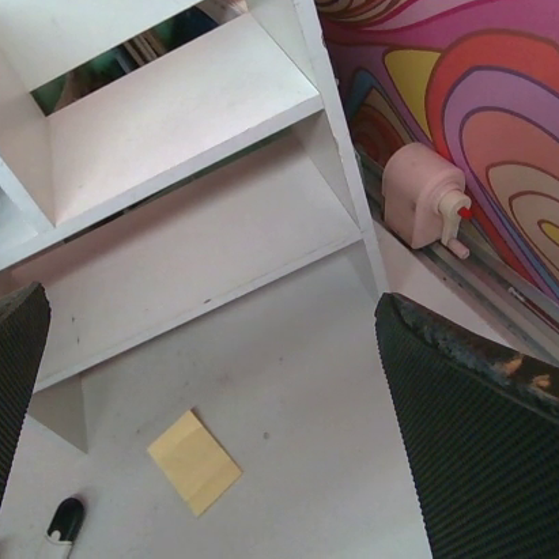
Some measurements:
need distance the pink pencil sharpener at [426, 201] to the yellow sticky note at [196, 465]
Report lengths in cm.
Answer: 31.0 centimetres
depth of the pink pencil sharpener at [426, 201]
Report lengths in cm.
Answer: 48.9 centimetres
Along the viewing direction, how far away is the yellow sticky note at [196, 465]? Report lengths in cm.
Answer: 46.0 centimetres
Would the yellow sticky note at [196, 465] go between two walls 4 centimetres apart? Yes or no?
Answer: No
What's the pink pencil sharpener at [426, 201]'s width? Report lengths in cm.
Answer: 8.4 centimetres
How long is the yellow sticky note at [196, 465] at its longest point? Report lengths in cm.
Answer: 7.4 centimetres
